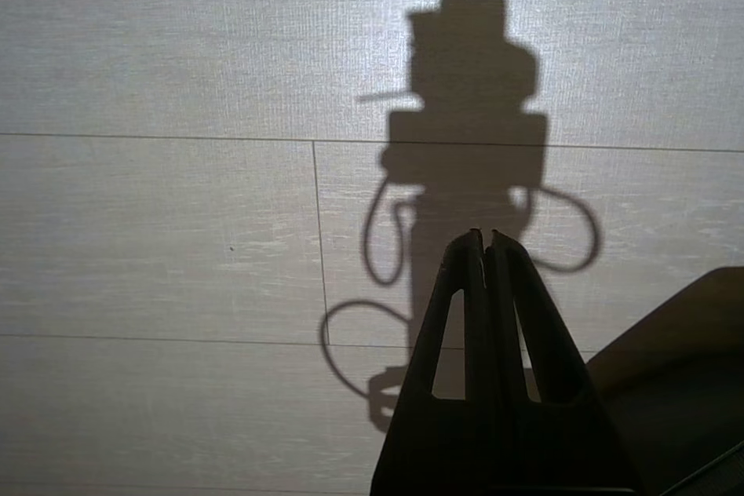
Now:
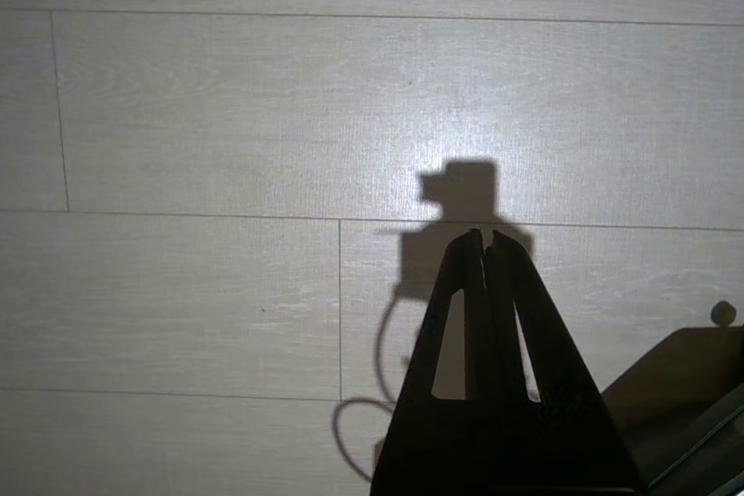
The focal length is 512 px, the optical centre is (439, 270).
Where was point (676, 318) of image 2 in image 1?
[714, 256]
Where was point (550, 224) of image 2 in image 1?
[574, 145]
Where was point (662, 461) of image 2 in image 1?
[696, 452]
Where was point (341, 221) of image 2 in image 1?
[315, 143]
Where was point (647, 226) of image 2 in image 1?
[694, 148]
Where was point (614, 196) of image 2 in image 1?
[656, 110]
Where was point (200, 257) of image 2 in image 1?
[148, 187]
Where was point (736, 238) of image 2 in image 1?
out of view
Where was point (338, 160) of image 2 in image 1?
[306, 63]
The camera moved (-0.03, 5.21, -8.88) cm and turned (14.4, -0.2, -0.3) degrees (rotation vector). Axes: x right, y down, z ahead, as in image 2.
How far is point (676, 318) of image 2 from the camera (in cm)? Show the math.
Same point in image 1: (714, 256)
Lens distortion: small
Corrected for the turn = (714, 256) rotated by (-14.4, 0.2, 0.3) degrees = (723, 388)
Parallax in y = 388 - 318 = 70 px
Pixels from centre = 388 - 270 = 118 px
Depth = (focal length * move down - pixels from centre * move ahead) / parallax = (512 * 5.21 - 118 * (-8.88)) / 70 = (2667.52 - (-1047.84)) / 70 = 3715.36 / 70 = 53.1 cm
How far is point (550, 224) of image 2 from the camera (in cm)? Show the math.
Same point in image 1: (574, 145)
Lens distortion: small
Corrected for the turn = (574, 145) rotated by (-14.4, 0.2, 0.3) degrees = (572, 277)
Parallax in y = 277 - 224 = 53 px
Pixels from centre = 277 - 270 = 7 px
Depth = (focal length * move down - pixels from centre * move ahead) / parallax = (512 * 5.21 - 7 * (-8.88)) / 53 = (2667.52 - (-62.16)) / 53 = 2729.68 / 53 = 51.5 cm
